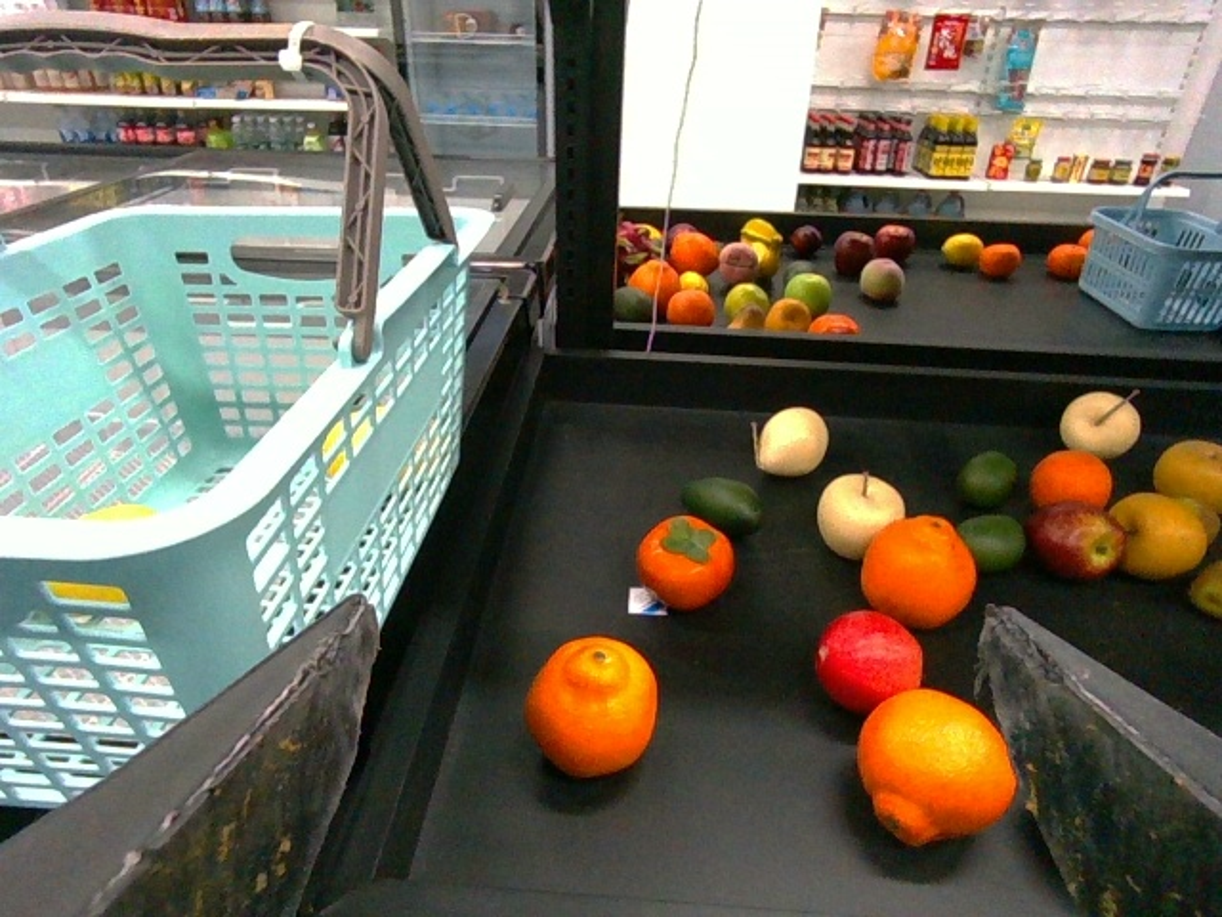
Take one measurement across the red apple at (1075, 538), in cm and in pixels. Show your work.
Actual size ≈ 7.6 cm
Opposite edges: (1075, 501), (1075, 579)
Apparent size = 579 - 501 = 78 px
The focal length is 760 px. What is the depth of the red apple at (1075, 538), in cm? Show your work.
Distance from the camera = focal length * actual size / apparent size = 760 * 7.6 / 78 = 74.1 cm
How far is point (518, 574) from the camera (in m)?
0.73
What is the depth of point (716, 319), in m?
1.32
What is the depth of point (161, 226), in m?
0.53
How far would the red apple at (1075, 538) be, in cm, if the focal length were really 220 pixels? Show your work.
Distance from the camera = focal length * actual size / apparent size = 220 * 7.6 / 78 = 21.4 cm
